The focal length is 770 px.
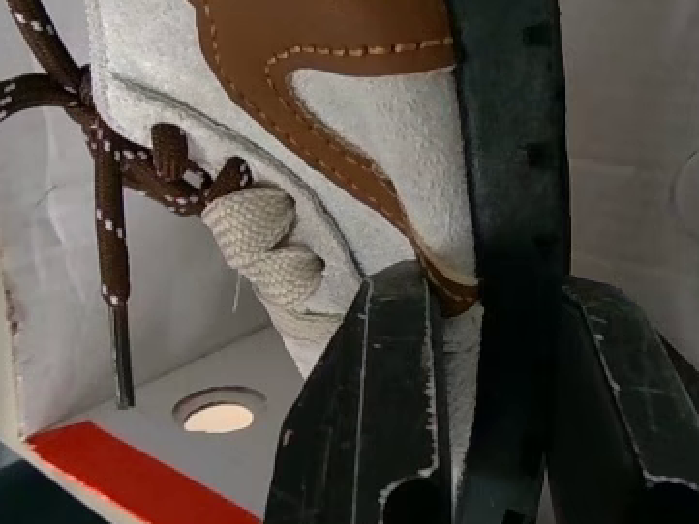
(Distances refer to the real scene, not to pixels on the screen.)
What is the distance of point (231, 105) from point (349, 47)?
26mm

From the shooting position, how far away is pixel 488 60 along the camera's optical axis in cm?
7.5

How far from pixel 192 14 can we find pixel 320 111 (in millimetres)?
20

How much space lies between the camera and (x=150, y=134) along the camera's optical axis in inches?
4.76

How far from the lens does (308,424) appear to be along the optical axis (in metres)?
0.07

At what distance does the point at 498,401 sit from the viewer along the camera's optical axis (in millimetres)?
92

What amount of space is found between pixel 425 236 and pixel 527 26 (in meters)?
0.03

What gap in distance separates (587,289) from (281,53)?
4.5 cm

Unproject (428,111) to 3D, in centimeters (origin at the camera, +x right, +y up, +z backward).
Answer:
(0.9, 1.6, -8.3)

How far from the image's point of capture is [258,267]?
0.385ft

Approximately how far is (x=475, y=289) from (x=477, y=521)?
0.104 ft

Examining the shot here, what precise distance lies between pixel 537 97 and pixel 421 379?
31 mm

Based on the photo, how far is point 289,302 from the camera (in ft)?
0.39

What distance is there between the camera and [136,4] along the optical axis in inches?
4.02

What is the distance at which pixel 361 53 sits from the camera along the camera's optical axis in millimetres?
83

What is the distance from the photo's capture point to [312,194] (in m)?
0.11

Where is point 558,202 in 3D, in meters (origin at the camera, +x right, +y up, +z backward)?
(0.022, 0.006, -0.080)

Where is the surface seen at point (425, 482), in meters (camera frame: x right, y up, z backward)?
(0.006, -0.018, -0.062)
